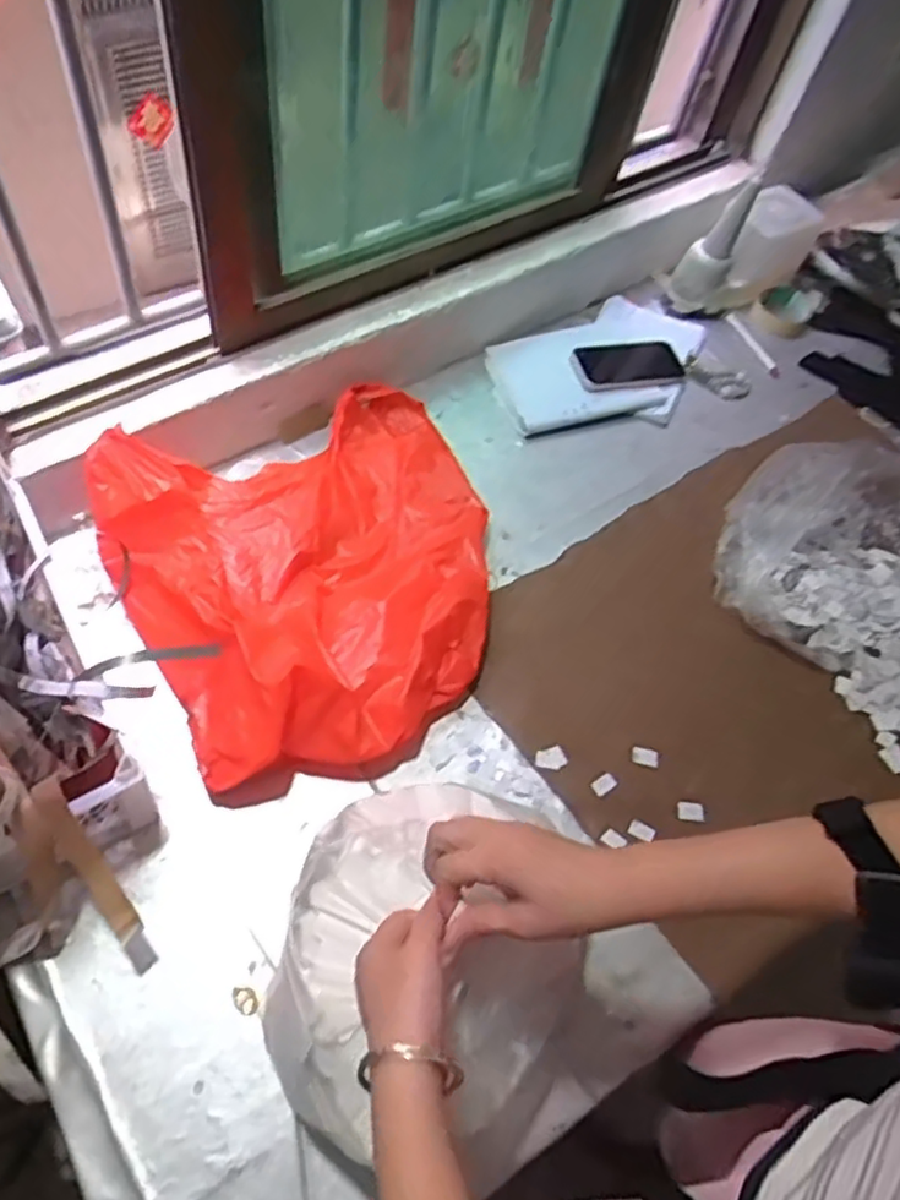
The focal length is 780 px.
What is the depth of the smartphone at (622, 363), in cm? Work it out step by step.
Edges: (576, 371), (682, 363)
True size across the view ≈ 14.9 cm
Size in the image = √((682 - 576)² + (371 - 363)²) = 106 px
Distance = focal length × true size / size in the image = 780 × 14.9 / 106 = 109.6 cm
